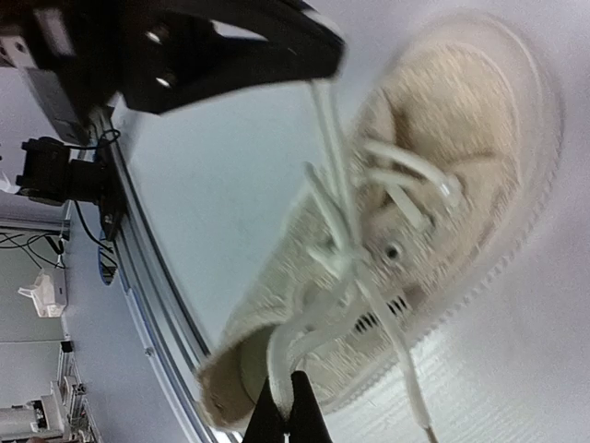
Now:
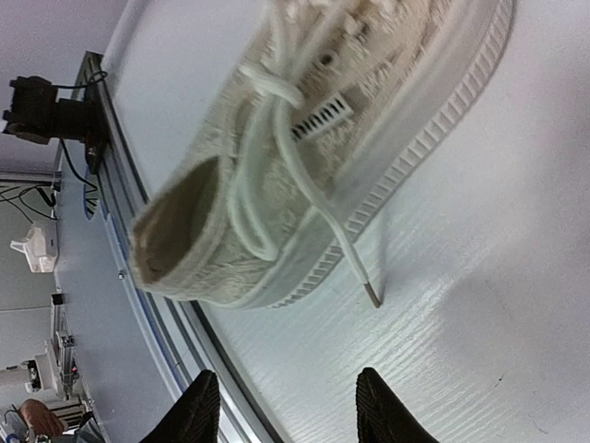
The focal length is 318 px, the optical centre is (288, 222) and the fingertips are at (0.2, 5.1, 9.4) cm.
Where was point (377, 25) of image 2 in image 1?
[442, 221]
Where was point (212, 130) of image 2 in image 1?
[274, 297]
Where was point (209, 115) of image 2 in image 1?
[268, 277]
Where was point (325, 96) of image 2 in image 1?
[390, 292]
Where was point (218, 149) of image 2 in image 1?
[281, 318]
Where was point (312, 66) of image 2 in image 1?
[378, 258]
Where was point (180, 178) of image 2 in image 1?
[241, 336]
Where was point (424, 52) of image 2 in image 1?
[479, 250]
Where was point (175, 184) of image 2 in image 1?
[237, 339]
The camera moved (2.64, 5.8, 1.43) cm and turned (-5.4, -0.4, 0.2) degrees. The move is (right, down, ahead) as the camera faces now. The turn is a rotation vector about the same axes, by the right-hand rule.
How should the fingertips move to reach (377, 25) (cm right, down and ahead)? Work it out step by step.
Match in image 1: (442, 221)
Lens distortion: too large to triangulate
Estimated depth ≈ 9.3 cm
Right of the camera ≈ 3.1 cm
Down from the camera ≈ -6.9 cm
From the fingertips = (right, down, depth) - fingertips = (3.1, -6.9, 9.3) - (0.2, 5.1, 9.4) = (2.9, -12.0, -0.1) cm
Would the fingertips close on that exact spot? no
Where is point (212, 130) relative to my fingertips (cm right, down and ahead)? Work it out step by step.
Match in image 1: (274, 297)
Lens distortion: small
With the camera's turn undone = (274, 297) rotated by (5.4, 0.4, -0.2) degrees = (277, 266)
Disparity in y = 266 - 130 = 136 px
Pixels from centre = 266 - 222 = 44 px
Depth = (focal length · move down - pixels from centre · move ahead) / disparity = (318 · 5.8 - 44 · 1.43) / 136 = (1844.4 - 62.92) / 136 = 1781.48 / 136 = 13.1 cm
Right of the camera ≈ -3.3 cm
Down from the camera ≈ -4.0 cm
From the fingertips = (right, down, depth) - fingertips = (-3.3, -4.0, 13.1) - (0.2, 5.1, 9.4) = (-3.5, -9.1, 3.7) cm
Would the fingertips close on that exact spot? no
